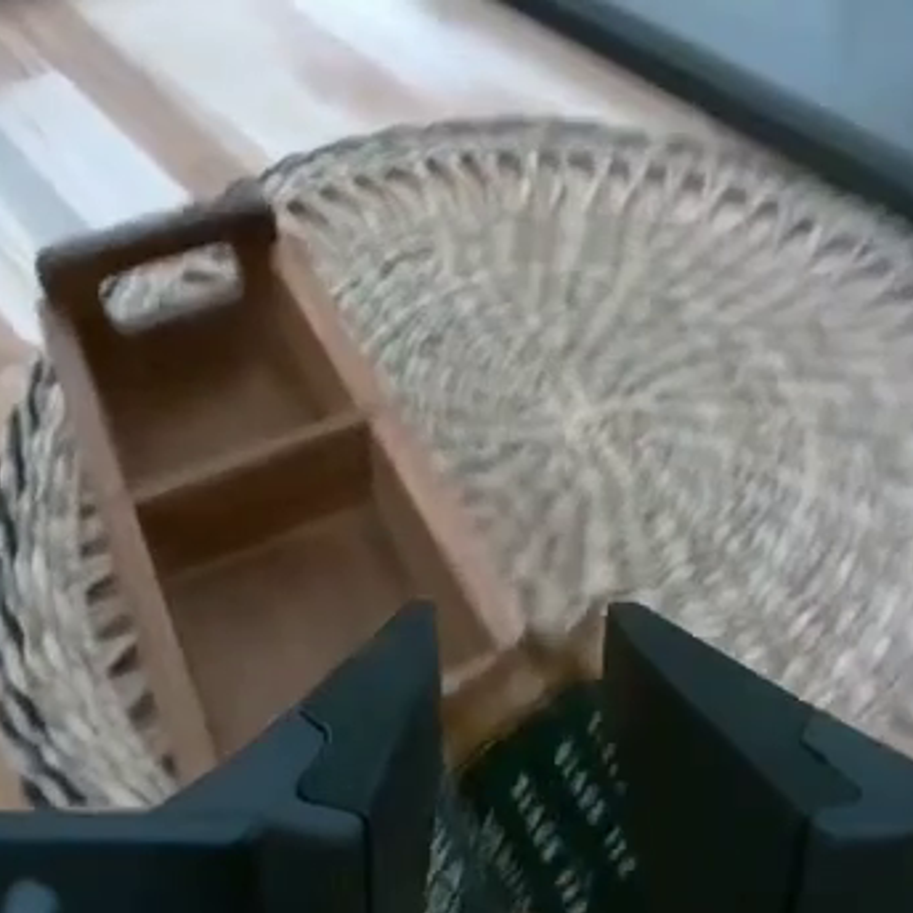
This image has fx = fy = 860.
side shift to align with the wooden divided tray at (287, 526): 5.4 centimeters to the left
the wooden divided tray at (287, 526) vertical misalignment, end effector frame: 4.2 centimeters down
